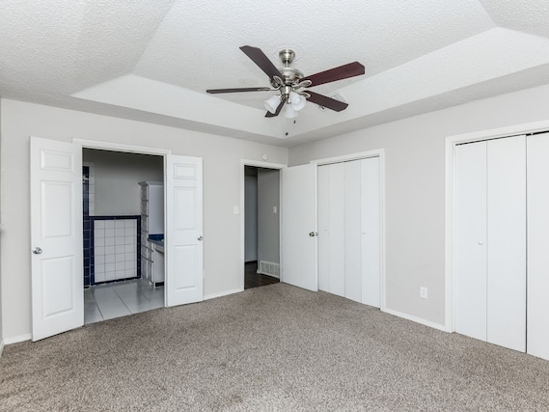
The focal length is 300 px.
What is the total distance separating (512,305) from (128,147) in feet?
14.3

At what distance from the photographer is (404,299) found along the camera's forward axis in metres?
3.48

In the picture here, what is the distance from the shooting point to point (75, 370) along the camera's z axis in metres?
2.47

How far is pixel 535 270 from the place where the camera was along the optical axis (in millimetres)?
2580

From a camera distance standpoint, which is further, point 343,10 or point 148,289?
point 148,289

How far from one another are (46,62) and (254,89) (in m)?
1.60

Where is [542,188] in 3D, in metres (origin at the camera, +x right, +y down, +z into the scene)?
(2.32, -0.15, 2.54)

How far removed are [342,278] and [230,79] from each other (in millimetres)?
2980

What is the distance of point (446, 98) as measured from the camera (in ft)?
9.32

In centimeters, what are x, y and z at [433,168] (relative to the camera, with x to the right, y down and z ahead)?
(172, -40, 321)

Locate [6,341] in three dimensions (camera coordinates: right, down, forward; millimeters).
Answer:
(-2527, 1276, 2983)

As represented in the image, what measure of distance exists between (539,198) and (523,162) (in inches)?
13.5

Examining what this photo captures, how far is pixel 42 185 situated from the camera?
121 inches

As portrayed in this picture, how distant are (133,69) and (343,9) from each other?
2.06 meters

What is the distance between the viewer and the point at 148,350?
9.08 feet

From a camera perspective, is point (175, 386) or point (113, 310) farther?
point (113, 310)

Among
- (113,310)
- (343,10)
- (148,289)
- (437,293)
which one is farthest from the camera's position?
(148,289)

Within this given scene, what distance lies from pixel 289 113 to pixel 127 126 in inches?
86.3

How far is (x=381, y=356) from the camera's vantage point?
2.58 meters

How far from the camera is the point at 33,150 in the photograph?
119 inches

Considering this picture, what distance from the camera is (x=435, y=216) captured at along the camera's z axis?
3.20 m

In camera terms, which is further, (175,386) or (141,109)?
(141,109)

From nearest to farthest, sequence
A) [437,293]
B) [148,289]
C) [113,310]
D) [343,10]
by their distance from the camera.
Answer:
[343,10] → [437,293] → [113,310] → [148,289]
